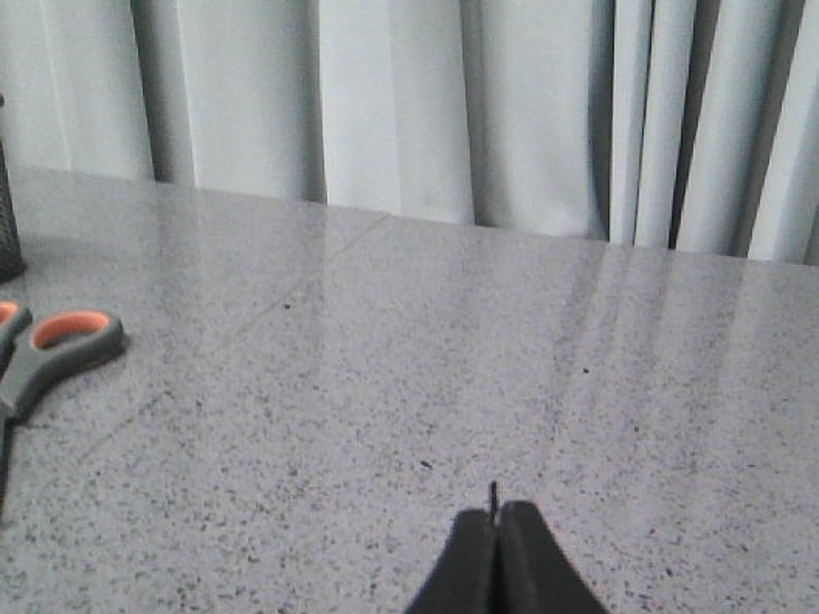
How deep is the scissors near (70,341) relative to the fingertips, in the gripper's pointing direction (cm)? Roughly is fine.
~25cm.
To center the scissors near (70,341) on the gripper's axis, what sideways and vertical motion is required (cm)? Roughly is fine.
Left by 20cm, down by 5cm.
